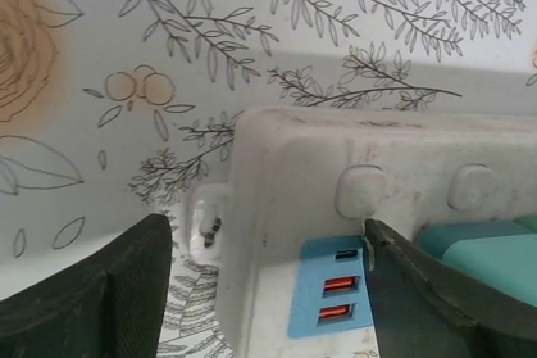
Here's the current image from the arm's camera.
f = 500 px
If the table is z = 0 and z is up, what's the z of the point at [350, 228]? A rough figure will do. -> approx. 31 millimetres
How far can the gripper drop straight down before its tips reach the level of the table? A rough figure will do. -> approx. 19 millimetres
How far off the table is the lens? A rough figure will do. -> approx. 143 millimetres
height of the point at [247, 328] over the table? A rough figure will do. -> approx. 29 millimetres
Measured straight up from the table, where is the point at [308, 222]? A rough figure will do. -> approx. 31 millimetres
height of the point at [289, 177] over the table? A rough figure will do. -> approx. 31 millimetres
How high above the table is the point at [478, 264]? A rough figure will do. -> approx. 54 millimetres
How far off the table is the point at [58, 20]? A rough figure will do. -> approx. 0 millimetres
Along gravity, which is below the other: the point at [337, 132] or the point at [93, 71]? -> the point at [93, 71]
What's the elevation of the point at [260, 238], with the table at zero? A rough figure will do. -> approx. 29 millimetres
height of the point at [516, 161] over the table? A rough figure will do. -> approx. 31 millimetres
